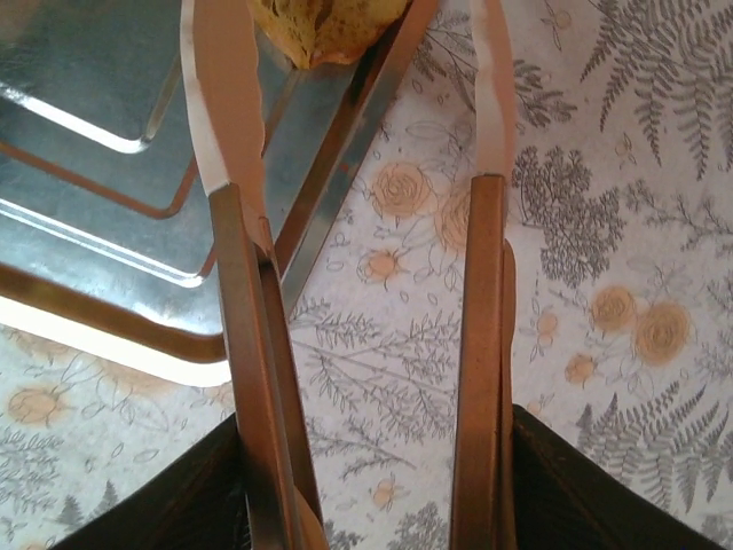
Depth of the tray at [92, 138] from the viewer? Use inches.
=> Approximately 7.3 inches.
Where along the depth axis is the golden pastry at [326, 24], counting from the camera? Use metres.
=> Close to 0.172 metres.
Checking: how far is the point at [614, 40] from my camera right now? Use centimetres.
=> Maybe 22.4 centimetres.
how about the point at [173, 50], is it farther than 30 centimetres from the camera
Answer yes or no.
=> no
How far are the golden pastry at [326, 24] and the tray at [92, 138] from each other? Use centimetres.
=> It's about 10.9 centimetres.
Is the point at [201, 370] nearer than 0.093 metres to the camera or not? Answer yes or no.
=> no
